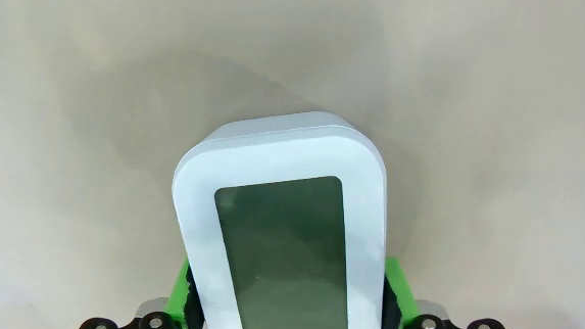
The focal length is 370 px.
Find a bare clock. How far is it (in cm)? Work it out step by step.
Pixel: (280, 255)
Endpoints: (188, 254), (384, 254)
Span in the image = 384 - 188 = 196 px
Actual span: about 5.9 cm
Distance = focal length * actual span / span in the image = 370 * 5.9 / 196 = 11.1 cm
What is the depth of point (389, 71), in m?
0.123
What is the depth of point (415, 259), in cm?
14.5
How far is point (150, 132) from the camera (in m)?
0.140
